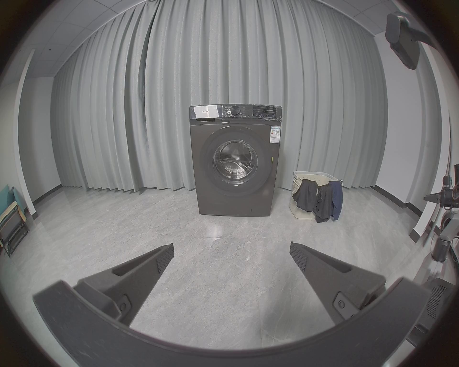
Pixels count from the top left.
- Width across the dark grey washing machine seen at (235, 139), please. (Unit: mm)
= 576
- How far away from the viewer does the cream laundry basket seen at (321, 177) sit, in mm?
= 1011
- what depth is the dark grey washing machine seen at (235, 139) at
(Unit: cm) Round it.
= 74
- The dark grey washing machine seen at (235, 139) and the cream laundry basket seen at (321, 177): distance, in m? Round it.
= 0.90
